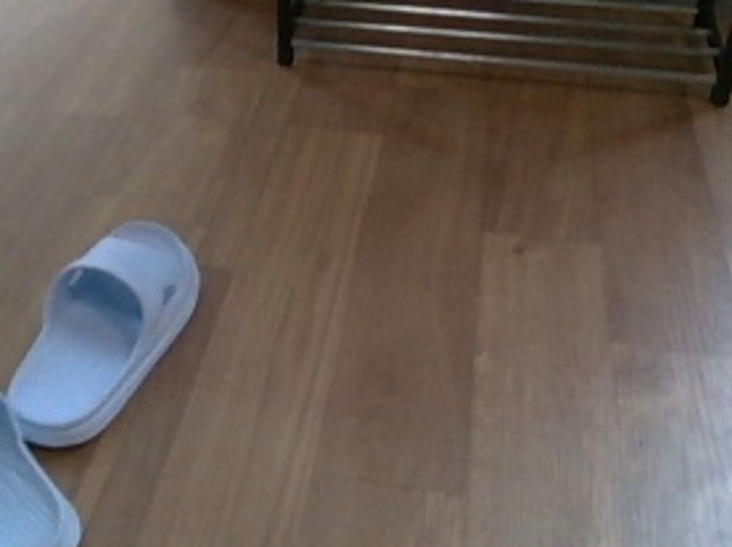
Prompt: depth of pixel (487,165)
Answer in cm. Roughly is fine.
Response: About 109 cm.

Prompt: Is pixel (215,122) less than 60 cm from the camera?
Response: Nope.

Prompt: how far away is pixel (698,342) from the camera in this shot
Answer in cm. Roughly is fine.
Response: 89 cm from the camera.

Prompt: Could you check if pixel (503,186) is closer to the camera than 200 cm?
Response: Yep.

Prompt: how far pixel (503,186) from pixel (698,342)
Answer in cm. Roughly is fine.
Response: Estimated: 26 cm.

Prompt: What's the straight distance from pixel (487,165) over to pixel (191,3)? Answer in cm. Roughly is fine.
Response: 52 cm or so.

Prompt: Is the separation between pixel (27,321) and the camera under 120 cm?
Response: Yep.

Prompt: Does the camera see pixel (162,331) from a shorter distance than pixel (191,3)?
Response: Yep.

